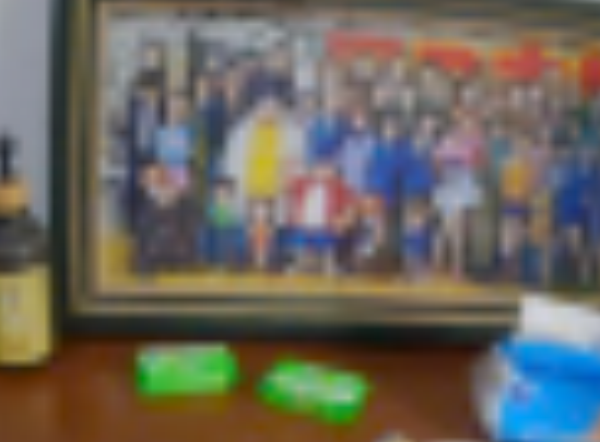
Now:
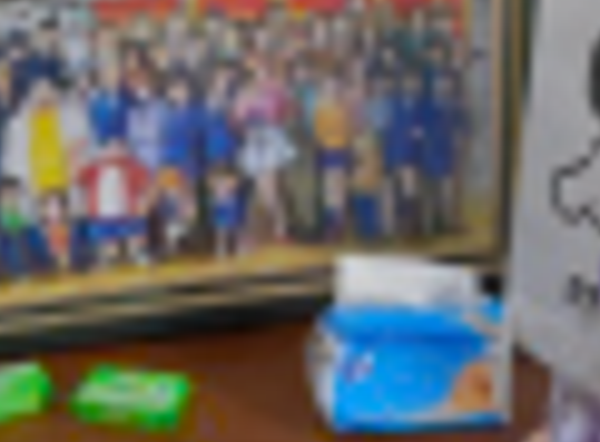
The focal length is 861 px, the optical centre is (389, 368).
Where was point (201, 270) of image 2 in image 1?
[382, 288]
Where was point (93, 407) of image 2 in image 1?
[278, 393]
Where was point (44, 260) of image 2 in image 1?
[243, 256]
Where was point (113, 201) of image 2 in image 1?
[315, 214]
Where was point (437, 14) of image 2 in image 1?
out of view
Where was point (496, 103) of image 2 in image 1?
out of view
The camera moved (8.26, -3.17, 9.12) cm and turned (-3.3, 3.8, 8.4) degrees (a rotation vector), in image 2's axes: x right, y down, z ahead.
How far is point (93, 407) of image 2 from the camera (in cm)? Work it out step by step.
Same point in image 1: (278, 393)
Lens distortion: too large to triangulate
Depth by eye ≈ 60.8 cm
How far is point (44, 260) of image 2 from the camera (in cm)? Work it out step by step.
Same point in image 1: (243, 256)
Lens distortion: too large to triangulate
Depth by eye ≈ 65.8 cm
